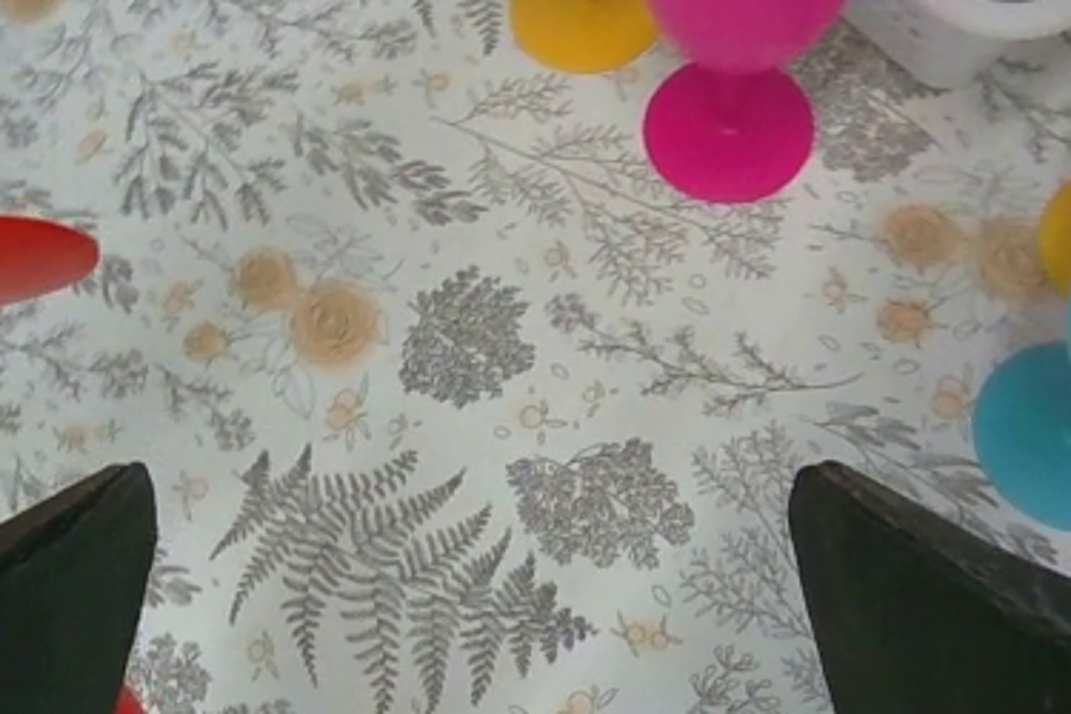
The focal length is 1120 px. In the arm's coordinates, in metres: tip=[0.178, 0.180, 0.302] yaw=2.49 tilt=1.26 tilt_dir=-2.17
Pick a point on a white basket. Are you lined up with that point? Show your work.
White basket: pixel (941, 12)
Where the gripper would land if lowered vertically: (599, 678)
Gap right in the image ≈ 0.131 m
Gap up in the image ≈ 0.211 m
Image right, in the arm's axes = (cos(yaw), sin(yaw)) = (cos(2.49), sin(2.49)) = (-0.795, 0.606)
Image up, in the arm's axes = (-sin(yaw), cos(yaw)) = (-0.606, -0.795)
Move = gap right × image right + gap up × image up = 0.131 × (-0.795, 0.606) + 0.211 × (-0.606, -0.795) = (-0.232, -0.088) m
New position = tip + move = (0.178, 0.180) + (-0.232, -0.088) = (-0.054, 0.092) m
Length of the move = √((-0.232)² + (-0.088)²) = 0.248 m
Lined up (within 0.02 m)? 0.248 ≥ 0.02, so no
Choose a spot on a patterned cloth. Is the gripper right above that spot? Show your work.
Patterned cloth: pixel (472, 398)
Where the gripper would land if lowered vertically: (599, 678)
Gap right in the image ≈ -0.049 m
Gap up in the image ≈ 0.114 m
Image right, in the arm's axes = (cos(yaw), sin(yaw)) = (cos(2.49), sin(2.49)) = (-0.795, 0.606)
Image up, in the arm's axes = (-sin(yaw), cos(yaw)) = (-0.606, -0.795)
Move = gap right × image right + gap up × image up = -0.049 × (-0.795, 0.606) + 0.114 × (-0.606, -0.795) = (-0.030, -0.120) m
New position = tip + move = (0.178, 0.180) + (-0.030, -0.120) = (0.148, 0.060) m
Length of the move = √((-0.030)² + (-0.120)²) = 0.124 m
Lined up (within 0.02 m)? 0.124 ≥ 0.02, so no
